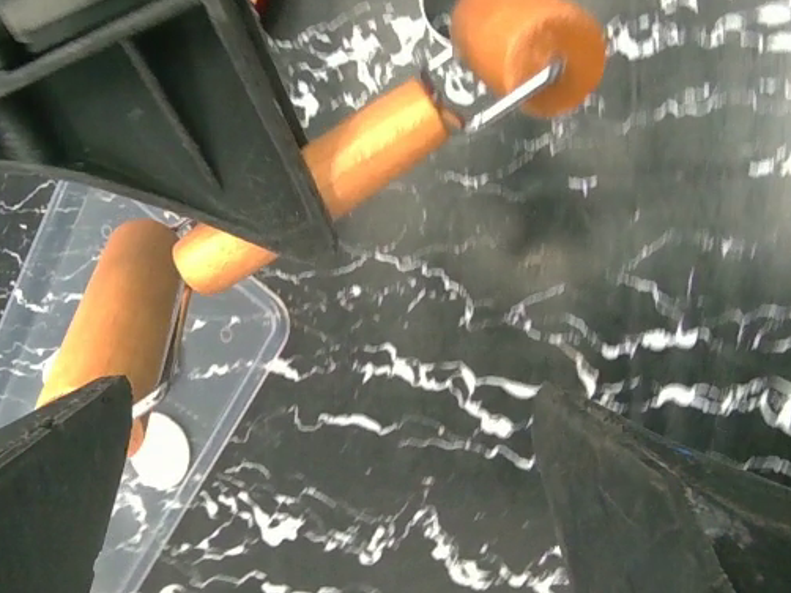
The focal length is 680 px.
1. Consider the orange wooden handle located at (363, 155). Is the wooden roller located at (117, 338) to its right or its left in the image?
Options: left | right
left
2. which way does the orange wooden handle located at (363, 155) move in the image to get to the wooden roller located at (117, 338), up or down?
Options: down | up
down
